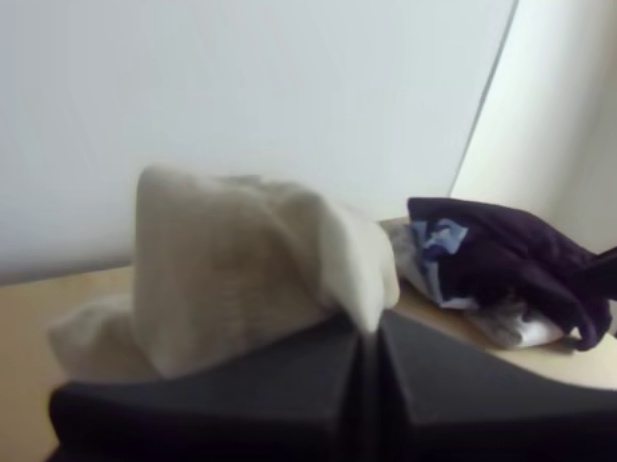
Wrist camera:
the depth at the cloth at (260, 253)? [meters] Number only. 0.107
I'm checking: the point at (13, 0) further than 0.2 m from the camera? Yes
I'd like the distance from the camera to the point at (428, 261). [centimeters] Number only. 57.8
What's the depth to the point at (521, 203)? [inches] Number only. 58.8
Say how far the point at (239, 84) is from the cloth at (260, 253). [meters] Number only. 0.562
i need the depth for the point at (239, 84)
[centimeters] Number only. 62.1
